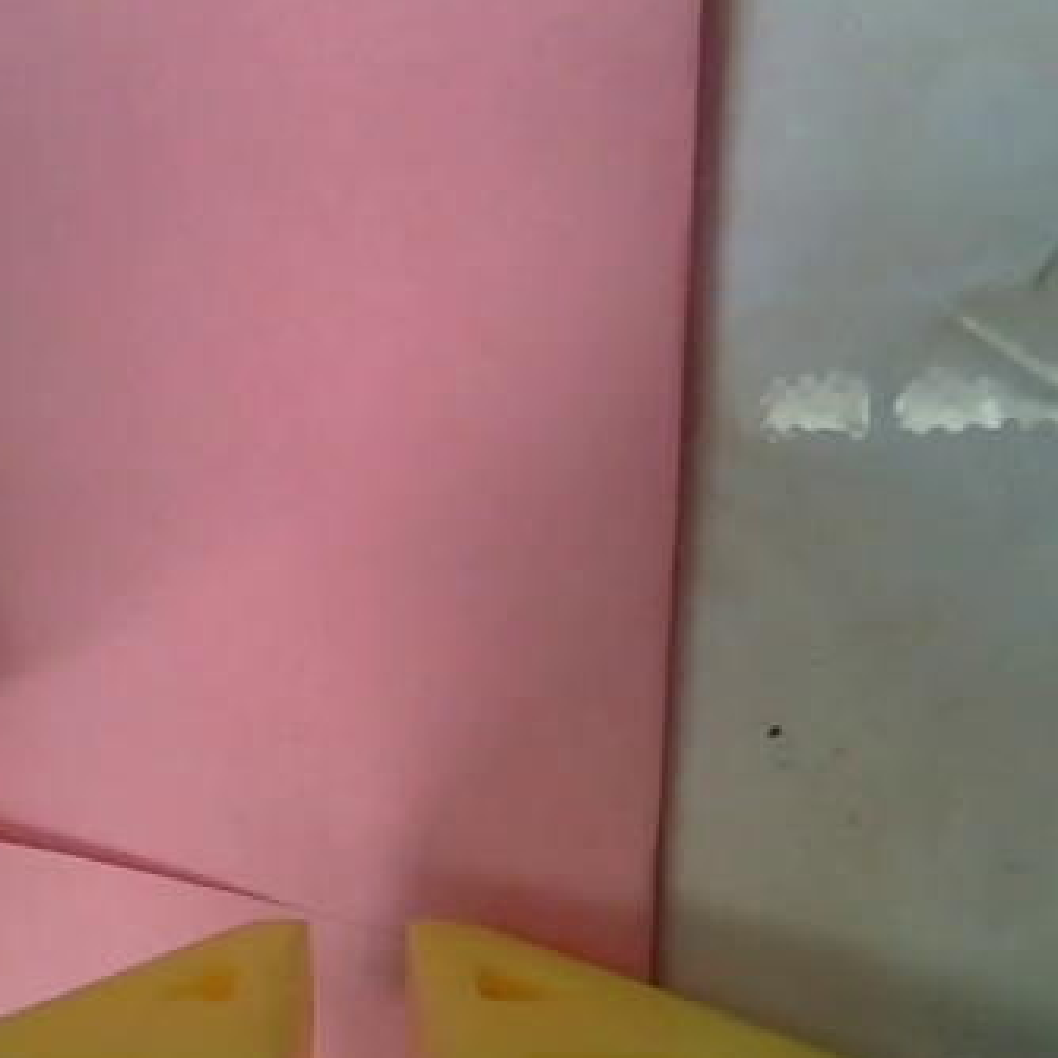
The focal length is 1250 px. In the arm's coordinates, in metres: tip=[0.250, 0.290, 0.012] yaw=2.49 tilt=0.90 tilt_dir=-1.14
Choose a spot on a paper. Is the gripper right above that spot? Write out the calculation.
Paper: at (264, 274)
Where the gripper would land: (393, 966)
Offset right in the image ≈ -0.013 m
Offset up in the image ≈ 0.053 m
Image right, in the arm's axes = (cos(yaw), sin(yaw)) = (cos(2.49), sin(2.49)) = (-0.795, 0.606)
Image up, in the arm's axes = (-sin(yaw), cos(yaw)) = (-0.606, -0.795)
Move = offset right × image right + offset up × image up = -0.013 × (-0.795, 0.606) + 0.053 × (-0.606, -0.795) = (-0.022, -0.050) m
New position = tip + move = (0.250, 0.290) + (-0.022, -0.050) = (0.228, 0.240) m
Length of the move = √((-0.022)² + (-0.050)²) = 0.055 m
Lined up (within 0.02 m)? 0.055 ≥ 0.02, so no
